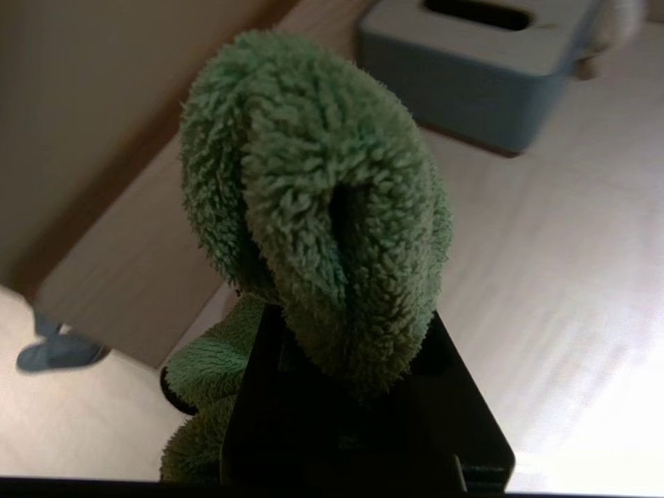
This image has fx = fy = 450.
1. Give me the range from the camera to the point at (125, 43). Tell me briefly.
I'd say 8.9 inches.
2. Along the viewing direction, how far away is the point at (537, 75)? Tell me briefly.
Depth: 13.0 inches.
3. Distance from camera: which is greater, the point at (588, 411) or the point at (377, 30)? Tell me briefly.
The point at (377, 30).
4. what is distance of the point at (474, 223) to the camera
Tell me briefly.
Roughly 14.9 inches from the viewpoint.
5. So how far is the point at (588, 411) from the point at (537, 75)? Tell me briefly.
I get 9.1 inches.
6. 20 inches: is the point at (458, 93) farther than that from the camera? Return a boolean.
false
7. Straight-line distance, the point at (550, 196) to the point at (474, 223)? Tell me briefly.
roughly 2.7 inches
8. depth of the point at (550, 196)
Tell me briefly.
Close to 15.1 inches.
